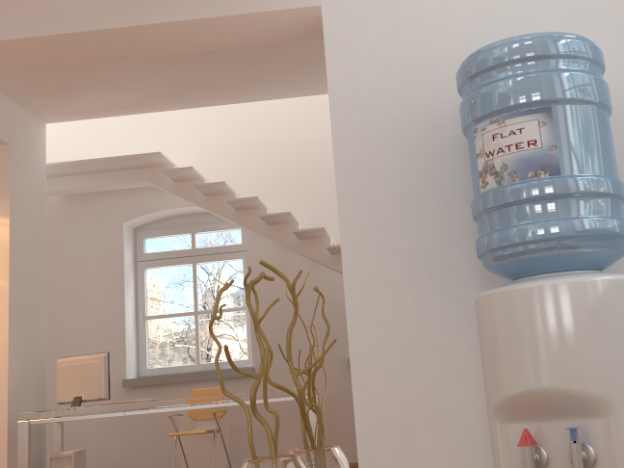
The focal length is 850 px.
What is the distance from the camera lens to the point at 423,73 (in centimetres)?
245

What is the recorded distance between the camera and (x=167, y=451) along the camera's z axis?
28.8 ft

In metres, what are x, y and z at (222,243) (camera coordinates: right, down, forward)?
(-1.15, 0.11, 11.25)

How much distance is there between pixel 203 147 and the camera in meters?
9.28

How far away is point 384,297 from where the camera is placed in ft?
7.71

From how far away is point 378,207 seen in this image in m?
2.40

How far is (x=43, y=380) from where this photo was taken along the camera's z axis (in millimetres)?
7766

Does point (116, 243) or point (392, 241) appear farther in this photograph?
point (116, 243)

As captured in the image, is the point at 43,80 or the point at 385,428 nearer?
the point at 385,428

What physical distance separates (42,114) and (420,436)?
21.4ft

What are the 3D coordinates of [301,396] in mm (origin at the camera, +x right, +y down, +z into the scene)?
(-27, 473, 2538)

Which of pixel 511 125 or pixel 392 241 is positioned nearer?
pixel 511 125

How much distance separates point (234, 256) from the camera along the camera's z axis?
30.8 ft

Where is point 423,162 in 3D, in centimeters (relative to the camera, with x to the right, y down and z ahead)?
(32, -20, 240)

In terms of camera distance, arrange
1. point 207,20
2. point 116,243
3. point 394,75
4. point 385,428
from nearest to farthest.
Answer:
1. point 385,428
2. point 394,75
3. point 207,20
4. point 116,243

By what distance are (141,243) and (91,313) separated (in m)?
0.93

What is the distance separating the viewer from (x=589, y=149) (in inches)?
76.2

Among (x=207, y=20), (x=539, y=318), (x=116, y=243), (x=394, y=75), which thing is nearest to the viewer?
(x=539, y=318)

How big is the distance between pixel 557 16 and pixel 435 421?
1.20 m

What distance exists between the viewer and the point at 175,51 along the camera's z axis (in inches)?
225

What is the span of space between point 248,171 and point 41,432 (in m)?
3.26

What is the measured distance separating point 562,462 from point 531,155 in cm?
68

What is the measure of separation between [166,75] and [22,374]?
276 centimetres
